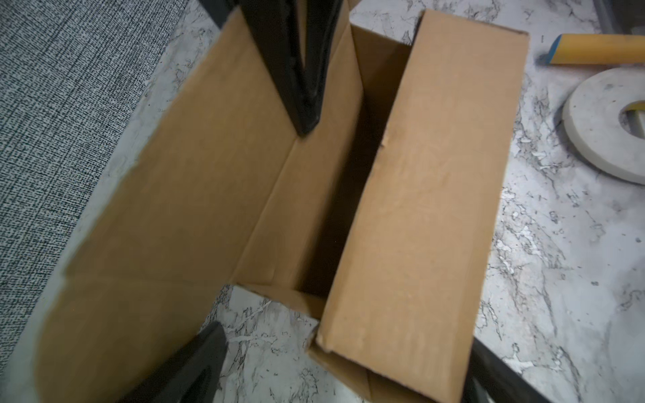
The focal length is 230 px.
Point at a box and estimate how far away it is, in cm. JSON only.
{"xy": [238, 203], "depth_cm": 8.5}
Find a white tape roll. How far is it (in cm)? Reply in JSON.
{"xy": [588, 118], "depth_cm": 21.6}
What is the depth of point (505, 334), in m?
0.19
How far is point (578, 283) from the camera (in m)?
0.19
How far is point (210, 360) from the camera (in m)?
0.08
